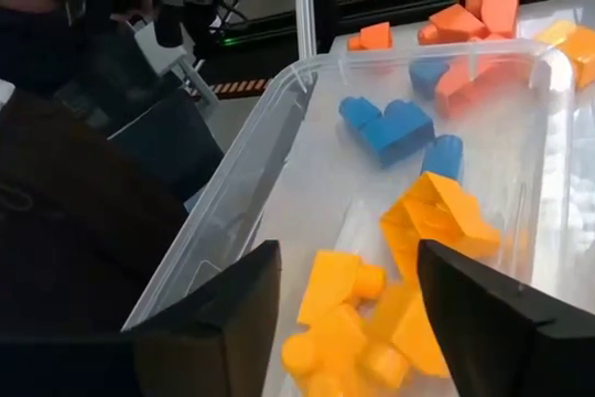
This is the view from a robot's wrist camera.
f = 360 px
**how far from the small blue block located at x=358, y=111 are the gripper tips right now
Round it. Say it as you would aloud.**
Twelve inches

